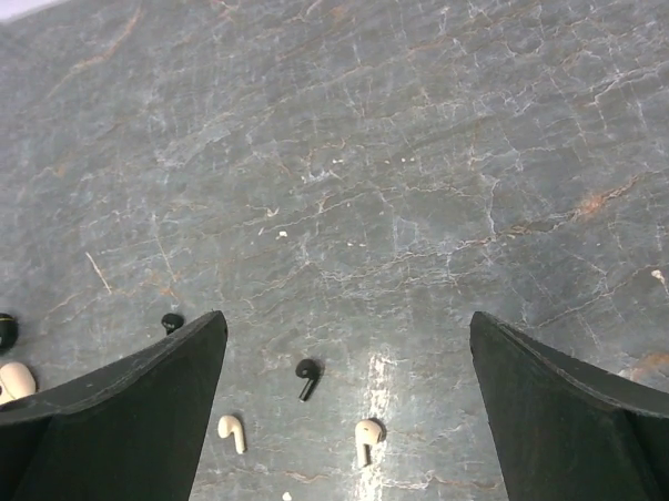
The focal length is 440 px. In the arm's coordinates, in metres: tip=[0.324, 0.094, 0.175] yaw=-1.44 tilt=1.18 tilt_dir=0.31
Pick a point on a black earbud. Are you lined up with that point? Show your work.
Black earbud: pixel (306, 369)
Where the gripper would land if lowered vertically: (449, 353)
Error right in the image ≈ -0.104 m
Error up in the image ≈ -0.009 m
Image right, in the arm's axes = (cos(yaw), sin(yaw)) = (cos(-1.44), sin(-1.44)) = (0.130, -0.991)
Image up, in the arm's axes = (-sin(yaw), cos(yaw)) = (0.991, 0.130)
Move = error right · image right + error up · image up = -0.104 · (0.130, -0.991) + (-0.009) · (0.991, 0.130) = (-0.022, 0.102) m
Target = tip + move = (0.324, 0.094) + (-0.022, 0.102) = (0.302, 0.196) m
Length of the move = √((-0.022)² + 0.102²) = 0.104 m
Lined up (within 0.02 m)? 0.104 ≥ 0.02, so no
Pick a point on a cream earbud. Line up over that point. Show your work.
Cream earbud: pixel (230, 425)
Where the gripper would land if lowered vertically: (449, 353)
Error right in the image ≈ -0.175 m
Error up in the image ≈ -0.050 m
Image right, in the arm's axes = (cos(yaw), sin(yaw)) = (cos(-1.44), sin(-1.44)) = (0.130, -0.991)
Image up, in the arm's axes = (-sin(yaw), cos(yaw)) = (0.991, 0.130)
Move = error right · image right + error up · image up = -0.175 · (0.130, -0.991) + (-0.050) · (0.991, 0.130) = (-0.072, 0.167) m
Target = tip + move = (0.324, 0.094) + (-0.072, 0.167) = (0.252, 0.261) m
Length of the move = √((-0.072)² + 0.167²) = 0.182 m
Lined up to begin with (within 0.02 m)? 0.182 ≥ 0.02, so no
